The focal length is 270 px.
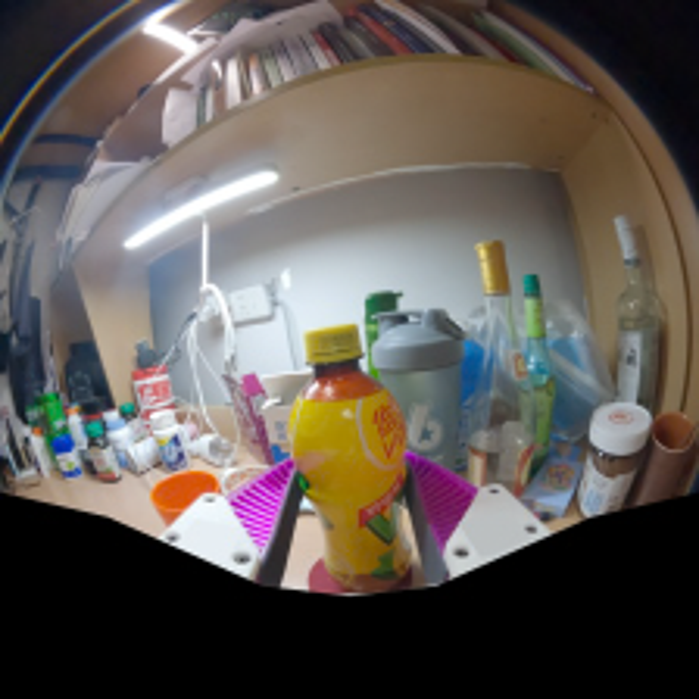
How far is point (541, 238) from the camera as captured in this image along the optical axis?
1.506ft

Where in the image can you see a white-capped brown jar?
(616, 457)

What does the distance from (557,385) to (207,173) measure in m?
0.548

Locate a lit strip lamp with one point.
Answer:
(198, 210)

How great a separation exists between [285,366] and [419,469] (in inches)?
20.74

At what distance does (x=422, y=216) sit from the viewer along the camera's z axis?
51.9 centimetres

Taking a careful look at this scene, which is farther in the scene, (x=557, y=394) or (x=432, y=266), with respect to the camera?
(x=432, y=266)

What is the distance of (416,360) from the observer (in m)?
0.224

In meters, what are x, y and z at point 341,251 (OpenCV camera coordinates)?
(-0.021, -0.210, 0.566)

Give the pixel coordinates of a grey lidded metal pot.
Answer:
(422,360)

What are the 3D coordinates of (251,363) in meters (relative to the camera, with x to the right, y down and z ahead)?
(-0.246, 0.038, 0.640)

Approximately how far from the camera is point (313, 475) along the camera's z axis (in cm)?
10.9

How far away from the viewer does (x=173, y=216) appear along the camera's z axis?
306 mm

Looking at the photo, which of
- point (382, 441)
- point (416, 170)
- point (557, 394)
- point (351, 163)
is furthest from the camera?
point (416, 170)

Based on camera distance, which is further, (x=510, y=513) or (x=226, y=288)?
(x=226, y=288)

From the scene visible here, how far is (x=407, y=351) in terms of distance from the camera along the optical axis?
22.5cm

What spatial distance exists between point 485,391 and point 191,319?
58.6 centimetres

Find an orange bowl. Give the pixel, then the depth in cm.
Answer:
[188,491], 21.5 cm

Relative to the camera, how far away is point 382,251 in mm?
547

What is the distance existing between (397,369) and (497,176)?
1.822 feet

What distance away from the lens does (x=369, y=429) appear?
105mm
